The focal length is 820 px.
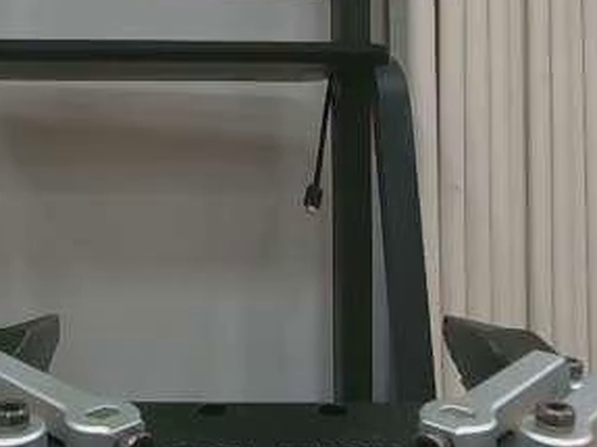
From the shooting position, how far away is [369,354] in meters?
1.067

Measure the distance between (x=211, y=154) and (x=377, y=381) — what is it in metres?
0.370

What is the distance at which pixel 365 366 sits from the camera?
1071 millimetres

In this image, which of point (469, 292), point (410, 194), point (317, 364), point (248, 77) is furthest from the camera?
point (317, 364)

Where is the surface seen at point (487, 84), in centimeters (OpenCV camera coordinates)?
(24.3, -18.2, 107.2)

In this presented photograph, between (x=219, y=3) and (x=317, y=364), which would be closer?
(x=219, y=3)

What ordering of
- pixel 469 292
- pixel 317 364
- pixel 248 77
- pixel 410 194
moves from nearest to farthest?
pixel 410 194
pixel 248 77
pixel 469 292
pixel 317 364

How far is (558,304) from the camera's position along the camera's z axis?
3.720 ft

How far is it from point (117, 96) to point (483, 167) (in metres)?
0.489

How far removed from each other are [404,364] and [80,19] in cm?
59.3

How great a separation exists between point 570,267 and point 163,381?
569 mm

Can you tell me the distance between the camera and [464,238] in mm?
1077

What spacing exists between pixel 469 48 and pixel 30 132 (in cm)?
57.9

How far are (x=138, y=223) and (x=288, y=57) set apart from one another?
0.380 metres

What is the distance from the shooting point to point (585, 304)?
3.759ft

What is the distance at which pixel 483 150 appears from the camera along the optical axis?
1077 millimetres

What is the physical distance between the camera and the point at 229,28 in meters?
1.102

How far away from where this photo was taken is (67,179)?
1056 millimetres

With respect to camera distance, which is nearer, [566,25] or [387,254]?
[387,254]

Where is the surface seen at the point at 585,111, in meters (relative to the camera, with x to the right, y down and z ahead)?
(0.379, -0.152, 1.119)

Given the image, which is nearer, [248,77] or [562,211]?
[248,77]

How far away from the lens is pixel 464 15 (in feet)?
3.457

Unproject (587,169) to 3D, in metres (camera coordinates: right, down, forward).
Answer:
(0.382, -0.075, 1.128)
